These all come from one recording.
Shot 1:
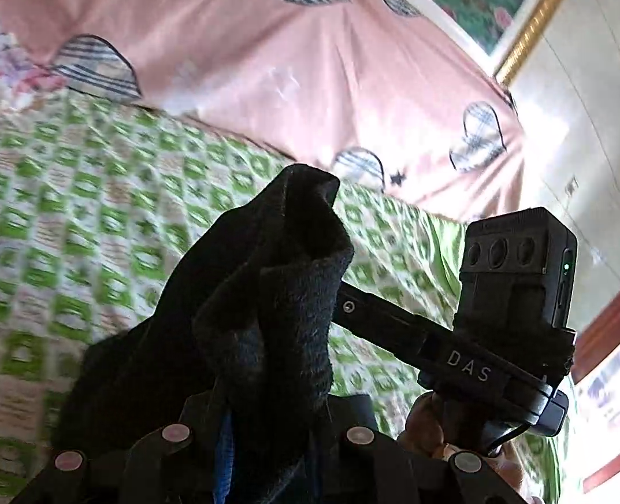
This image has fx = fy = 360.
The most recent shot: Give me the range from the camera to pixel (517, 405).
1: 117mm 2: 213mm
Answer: 1
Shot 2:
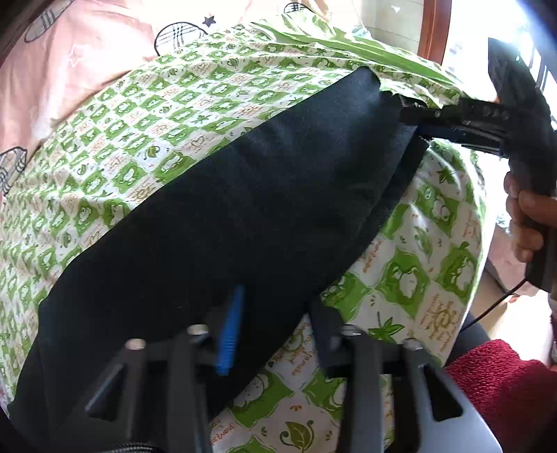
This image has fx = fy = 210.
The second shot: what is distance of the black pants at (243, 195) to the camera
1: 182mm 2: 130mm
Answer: 2
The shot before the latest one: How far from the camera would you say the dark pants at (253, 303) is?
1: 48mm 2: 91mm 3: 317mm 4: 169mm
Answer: 2
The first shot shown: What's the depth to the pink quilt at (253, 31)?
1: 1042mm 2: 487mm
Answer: 2
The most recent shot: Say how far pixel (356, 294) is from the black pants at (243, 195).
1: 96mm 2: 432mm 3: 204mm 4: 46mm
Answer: 1
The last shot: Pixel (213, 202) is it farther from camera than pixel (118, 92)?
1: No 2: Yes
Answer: 1
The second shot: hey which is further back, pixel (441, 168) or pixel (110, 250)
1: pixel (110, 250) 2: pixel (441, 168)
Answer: 2
